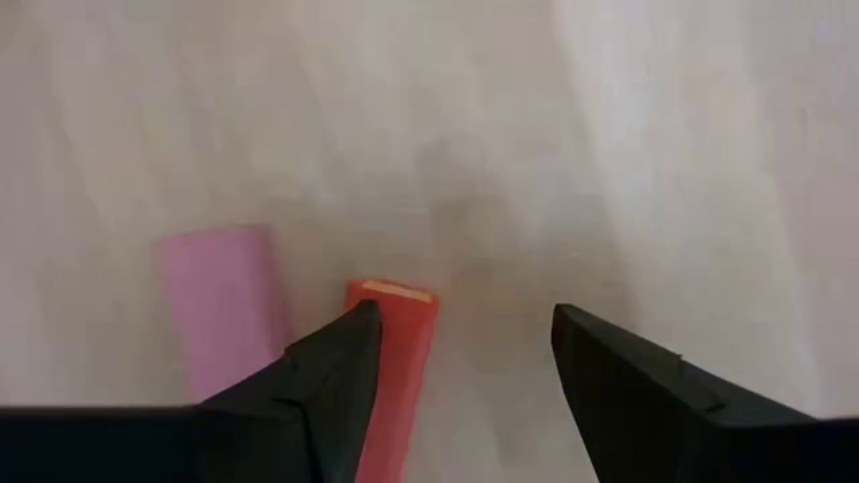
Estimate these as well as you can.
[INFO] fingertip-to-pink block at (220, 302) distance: 7 centimeters
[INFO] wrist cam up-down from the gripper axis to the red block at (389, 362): 1 centimeter down
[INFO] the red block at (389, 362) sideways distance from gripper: 2 centimeters to the left
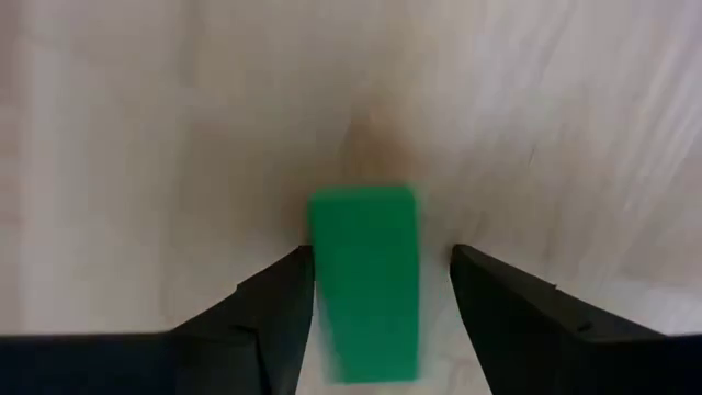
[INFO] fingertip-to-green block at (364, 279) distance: 1 centimeter
